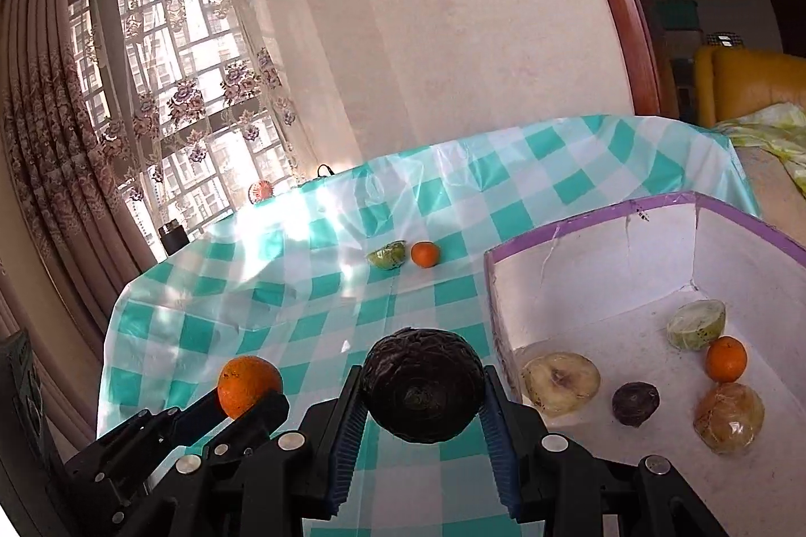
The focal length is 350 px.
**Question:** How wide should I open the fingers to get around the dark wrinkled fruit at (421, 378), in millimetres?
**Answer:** My estimate is 38 mm.

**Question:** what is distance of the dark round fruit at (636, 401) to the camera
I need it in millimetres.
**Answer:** It's about 217 mm away.

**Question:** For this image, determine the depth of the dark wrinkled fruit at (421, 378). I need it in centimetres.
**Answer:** Roughly 10.2 cm.

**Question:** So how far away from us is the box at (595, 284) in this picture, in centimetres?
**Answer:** The camera is 31.2 cm from the box at (595, 284).

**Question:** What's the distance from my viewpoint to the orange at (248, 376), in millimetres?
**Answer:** The orange at (248, 376) sits about 156 mm away.

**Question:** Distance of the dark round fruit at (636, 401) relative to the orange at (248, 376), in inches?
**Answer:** The distance is about 10.1 in.

